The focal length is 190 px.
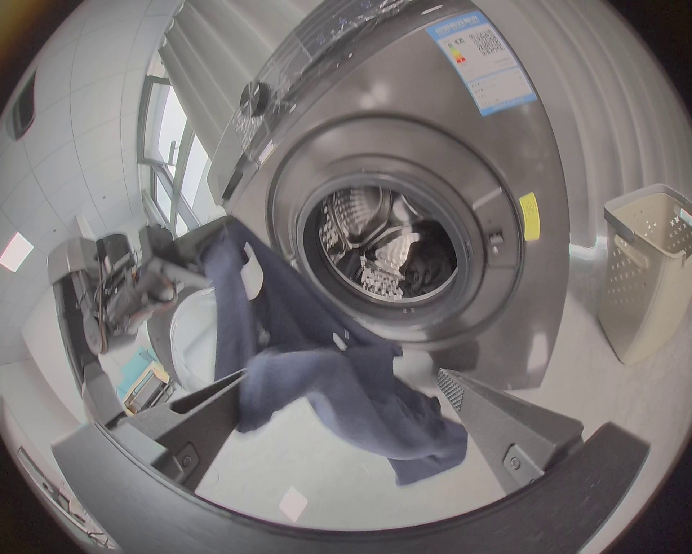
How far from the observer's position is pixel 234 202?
368 millimetres

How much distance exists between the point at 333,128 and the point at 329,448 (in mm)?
815

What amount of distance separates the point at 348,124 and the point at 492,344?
0.420 m

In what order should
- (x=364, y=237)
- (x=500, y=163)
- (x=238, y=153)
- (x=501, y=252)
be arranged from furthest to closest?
(x=364, y=237) > (x=238, y=153) > (x=501, y=252) > (x=500, y=163)

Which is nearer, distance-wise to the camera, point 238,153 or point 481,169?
point 481,169

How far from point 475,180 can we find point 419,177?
6.4 cm

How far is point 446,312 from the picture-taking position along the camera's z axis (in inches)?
11.79

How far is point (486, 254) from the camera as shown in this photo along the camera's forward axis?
8.26 inches

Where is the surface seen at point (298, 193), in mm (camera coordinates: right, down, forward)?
(-80, -138, 292)

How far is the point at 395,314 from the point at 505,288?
231mm

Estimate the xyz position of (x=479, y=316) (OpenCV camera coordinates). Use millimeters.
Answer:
(223, 68, 269)

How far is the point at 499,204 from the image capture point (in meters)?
0.167

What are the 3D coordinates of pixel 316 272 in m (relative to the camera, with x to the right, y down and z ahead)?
(-0.066, -0.008, 0.405)

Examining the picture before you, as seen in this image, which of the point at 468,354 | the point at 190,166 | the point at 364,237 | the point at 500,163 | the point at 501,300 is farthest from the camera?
the point at 190,166

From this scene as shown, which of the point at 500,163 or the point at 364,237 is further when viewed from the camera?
the point at 364,237

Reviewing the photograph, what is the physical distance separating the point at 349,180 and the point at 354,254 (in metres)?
0.440

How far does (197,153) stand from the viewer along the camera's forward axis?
50.26 inches

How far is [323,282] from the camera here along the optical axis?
1.378 ft

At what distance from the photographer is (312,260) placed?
15.53 inches

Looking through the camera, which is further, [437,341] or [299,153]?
[437,341]

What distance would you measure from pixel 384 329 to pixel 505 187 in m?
0.345

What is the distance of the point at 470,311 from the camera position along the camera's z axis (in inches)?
10.71

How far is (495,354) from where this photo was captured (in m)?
0.291
